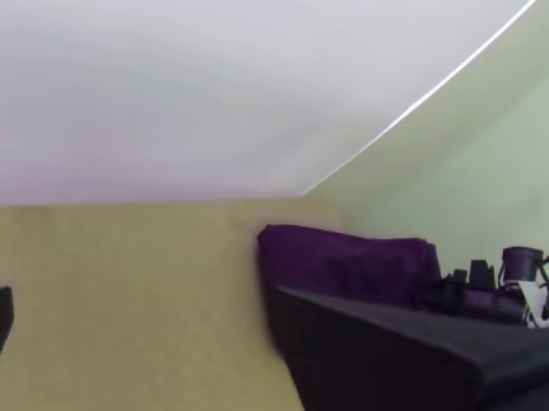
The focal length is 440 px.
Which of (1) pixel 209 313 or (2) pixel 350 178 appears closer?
(1) pixel 209 313

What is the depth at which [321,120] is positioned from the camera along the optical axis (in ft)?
2.88

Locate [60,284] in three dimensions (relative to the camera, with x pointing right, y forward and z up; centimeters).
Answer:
(-20.0, 37.8, -7.8)

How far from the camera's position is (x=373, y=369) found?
75 millimetres

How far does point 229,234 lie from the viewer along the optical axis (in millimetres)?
612

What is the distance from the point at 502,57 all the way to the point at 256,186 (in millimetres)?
836

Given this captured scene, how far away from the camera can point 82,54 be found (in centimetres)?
41.4

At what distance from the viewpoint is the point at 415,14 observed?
2.302 feet

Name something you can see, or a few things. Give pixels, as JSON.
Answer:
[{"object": "t-shirt", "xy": [348, 265]}]

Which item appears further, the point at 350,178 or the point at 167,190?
the point at 350,178

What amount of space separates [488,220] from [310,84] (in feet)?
4.82

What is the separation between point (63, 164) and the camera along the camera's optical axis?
561 mm

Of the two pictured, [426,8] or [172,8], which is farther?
[426,8]

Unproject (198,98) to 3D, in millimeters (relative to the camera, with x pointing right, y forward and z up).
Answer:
(-104, 601, 151)

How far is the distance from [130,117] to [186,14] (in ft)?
0.58

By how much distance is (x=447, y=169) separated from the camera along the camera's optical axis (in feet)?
6.28

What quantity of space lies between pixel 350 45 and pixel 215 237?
38.1 cm

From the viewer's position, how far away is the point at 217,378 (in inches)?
18.21
